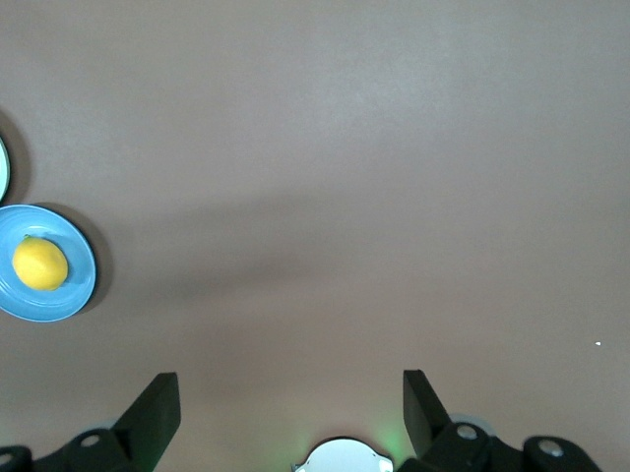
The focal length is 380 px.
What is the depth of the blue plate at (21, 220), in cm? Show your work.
True size ≈ 18.8 cm
Edges: (48, 209), (48, 321)
Size in the image = 321 - 209 = 112 px
Depth = focal length * true size / size in the image = 380 * 18.8 / 112 = 63.8 cm
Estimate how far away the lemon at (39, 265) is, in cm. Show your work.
True size ≈ 7.0 cm
Edges: (26, 285), (53, 244)
Size in the image = sqrt((53 - 26)^2 + (285 - 244)^2) = 49 px
Depth = focal length * true size / size in the image = 380 * 7.0 / 49 = 54.3 cm
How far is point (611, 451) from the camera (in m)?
0.708
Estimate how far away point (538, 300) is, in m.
0.632
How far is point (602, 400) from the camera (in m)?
0.681
